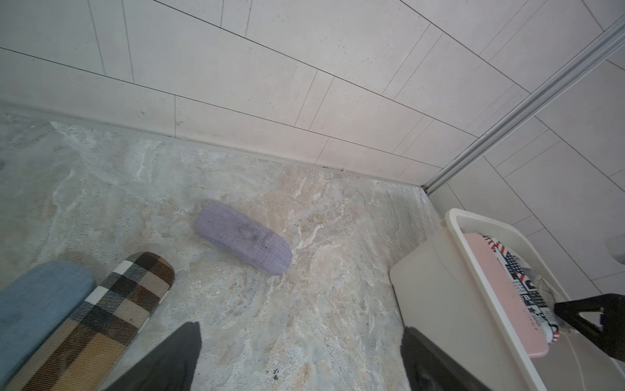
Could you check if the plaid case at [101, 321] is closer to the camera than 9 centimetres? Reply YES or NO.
NO

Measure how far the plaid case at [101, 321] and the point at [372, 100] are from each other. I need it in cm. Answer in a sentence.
distance from the plaid case at [101, 321] to the point at [372, 100] is roughly 54.8 centimetres

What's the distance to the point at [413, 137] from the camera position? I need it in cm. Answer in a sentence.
The camera sees the point at [413, 137] at a depth of 58.5 centimetres.

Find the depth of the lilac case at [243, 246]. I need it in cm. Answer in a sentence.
Relative to the camera, the lilac case at [243, 246] sits at a depth of 32.6 centimetres.

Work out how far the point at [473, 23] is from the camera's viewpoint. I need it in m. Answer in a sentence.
The z-distance from the camera to the point at [473, 23] is 0.397 metres.

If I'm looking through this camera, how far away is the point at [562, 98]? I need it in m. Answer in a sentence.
Looking through the camera, the point at [562, 98] is about 0.511 metres away.

